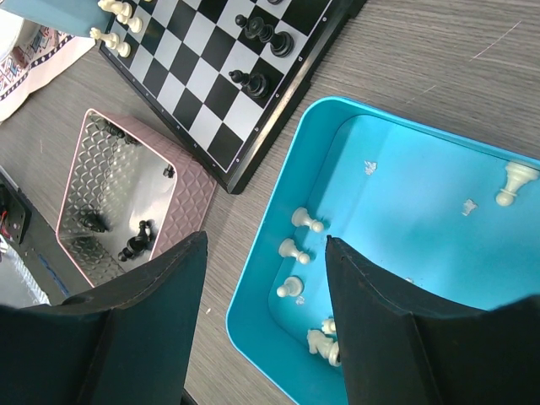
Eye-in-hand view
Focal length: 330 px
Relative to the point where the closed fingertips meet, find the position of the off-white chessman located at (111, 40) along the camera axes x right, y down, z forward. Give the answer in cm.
[-18.2, -20.5, 22.9]
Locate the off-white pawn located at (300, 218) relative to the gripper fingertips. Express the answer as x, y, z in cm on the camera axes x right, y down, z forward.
[2.5, -0.5, 10.3]
